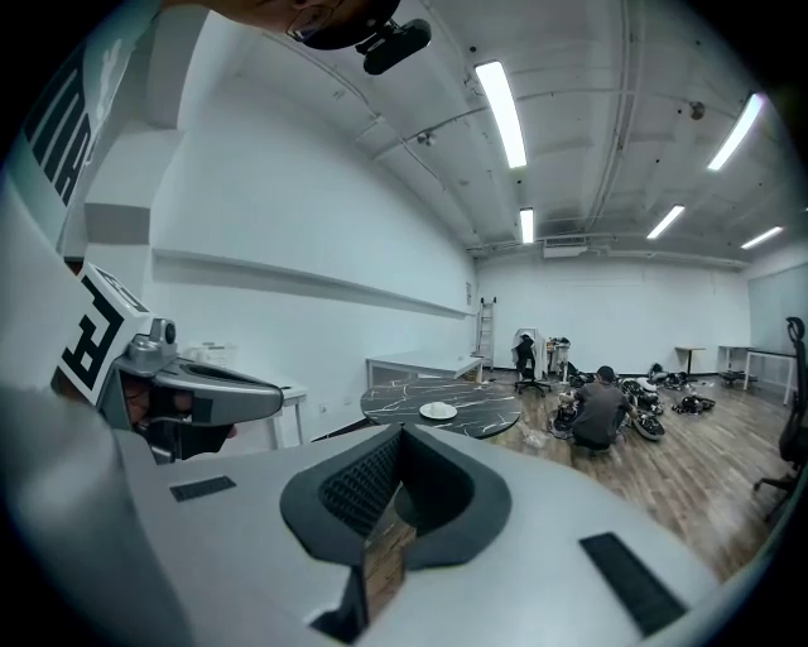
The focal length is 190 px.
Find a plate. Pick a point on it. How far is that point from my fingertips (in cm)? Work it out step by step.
Where the fingertips would meet: pixel (393, 416), depth ≈ 10.7 cm
Plate: pixel (439, 410), depth ≈ 74.8 cm
Forward = object depth - fingertip depth = 74.8 - 10.7 = 64.1 cm
Right of the fingertips ≈ 15.3 cm
Down from the fingertips ≈ 29.4 cm
Total distance = √(forward² + right² + down²) = √(64.1² + 15.3² + 29.4²) = 72.2 cm
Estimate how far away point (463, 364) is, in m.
1.661
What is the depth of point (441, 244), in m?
3.165
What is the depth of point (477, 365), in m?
2.145
